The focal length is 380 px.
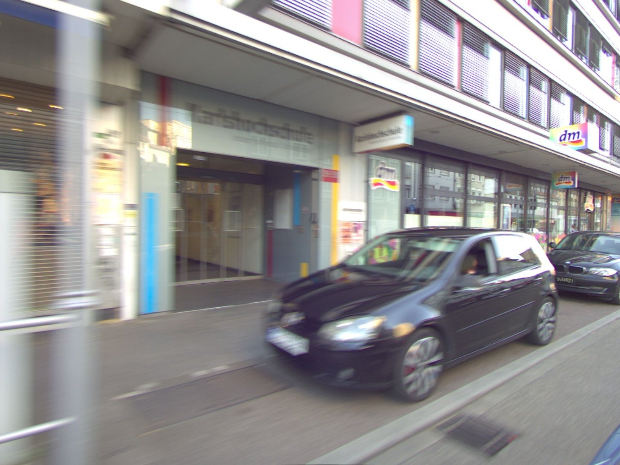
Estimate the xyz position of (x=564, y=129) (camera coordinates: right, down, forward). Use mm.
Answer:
(8949, -3473, 13061)

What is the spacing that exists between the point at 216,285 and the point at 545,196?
49.0 ft

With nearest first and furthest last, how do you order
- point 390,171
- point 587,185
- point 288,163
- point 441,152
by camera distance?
point 288,163, point 390,171, point 441,152, point 587,185

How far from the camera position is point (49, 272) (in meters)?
5.40

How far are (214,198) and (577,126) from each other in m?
12.3

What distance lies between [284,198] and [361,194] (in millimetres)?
1698

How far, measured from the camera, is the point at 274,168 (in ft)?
29.2

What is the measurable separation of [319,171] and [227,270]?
4347 mm

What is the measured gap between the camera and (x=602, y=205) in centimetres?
1973

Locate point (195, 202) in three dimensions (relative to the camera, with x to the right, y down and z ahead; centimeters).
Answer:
(-373, -96, 1275)

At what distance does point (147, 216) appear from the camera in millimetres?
5638

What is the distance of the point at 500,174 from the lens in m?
12.1

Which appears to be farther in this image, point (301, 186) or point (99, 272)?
point (301, 186)

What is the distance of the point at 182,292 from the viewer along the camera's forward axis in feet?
24.1

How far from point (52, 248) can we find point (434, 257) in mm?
5222

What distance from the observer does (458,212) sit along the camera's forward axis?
12.6 meters

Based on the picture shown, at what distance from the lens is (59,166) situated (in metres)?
4.96

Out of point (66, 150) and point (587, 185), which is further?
point (587, 185)

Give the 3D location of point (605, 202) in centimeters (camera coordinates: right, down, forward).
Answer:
(1561, -150, 1954)

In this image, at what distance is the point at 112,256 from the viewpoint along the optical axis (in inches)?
214

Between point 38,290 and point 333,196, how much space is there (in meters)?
4.99

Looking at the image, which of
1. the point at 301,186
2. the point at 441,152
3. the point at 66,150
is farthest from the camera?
the point at 441,152

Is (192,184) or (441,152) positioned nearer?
(441,152)
